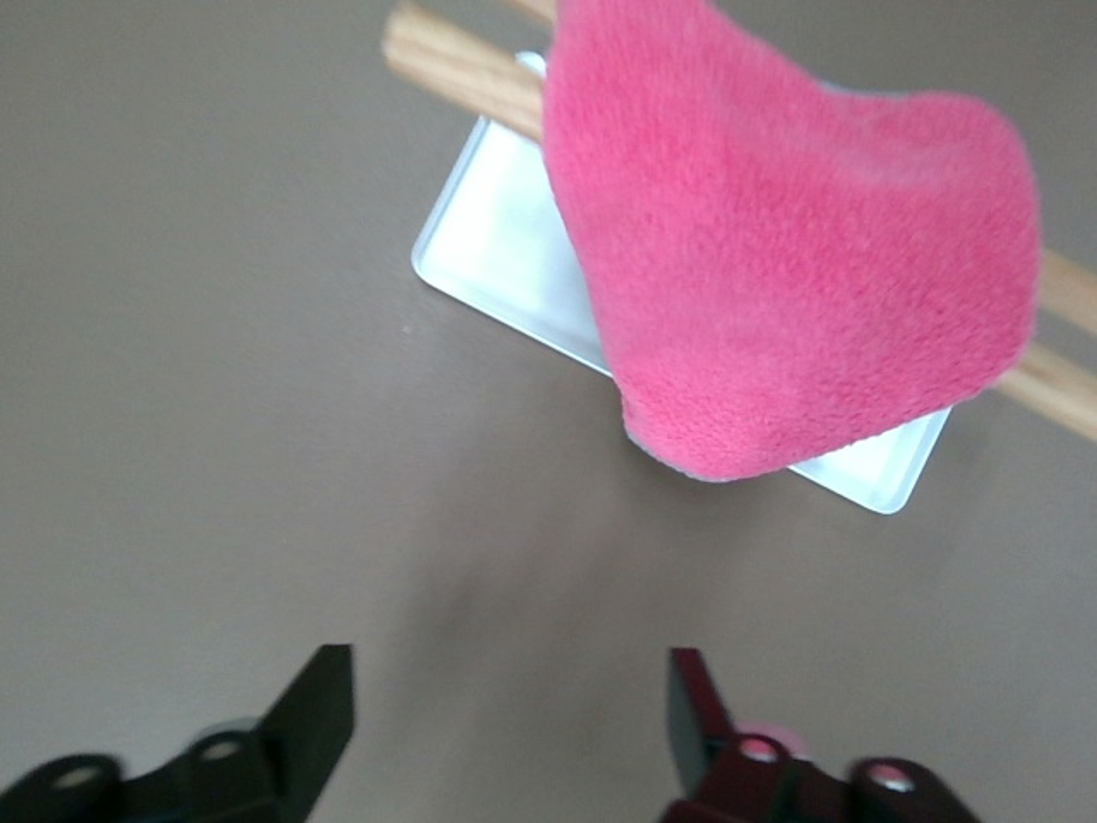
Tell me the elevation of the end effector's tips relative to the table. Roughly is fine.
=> 12 centimetres
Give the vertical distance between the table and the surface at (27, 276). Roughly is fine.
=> 0 centimetres
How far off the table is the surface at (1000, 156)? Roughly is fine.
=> 14 centimetres
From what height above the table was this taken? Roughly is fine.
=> 28 centimetres
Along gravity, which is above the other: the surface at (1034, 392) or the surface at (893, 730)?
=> The surface at (1034, 392)
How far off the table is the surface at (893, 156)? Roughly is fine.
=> 14 centimetres
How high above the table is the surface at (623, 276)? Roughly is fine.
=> 12 centimetres
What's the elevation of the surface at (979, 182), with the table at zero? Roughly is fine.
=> 14 centimetres
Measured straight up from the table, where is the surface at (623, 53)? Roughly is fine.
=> 14 centimetres
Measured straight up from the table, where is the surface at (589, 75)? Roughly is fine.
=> 14 centimetres
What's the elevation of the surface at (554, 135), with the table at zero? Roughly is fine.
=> 14 centimetres
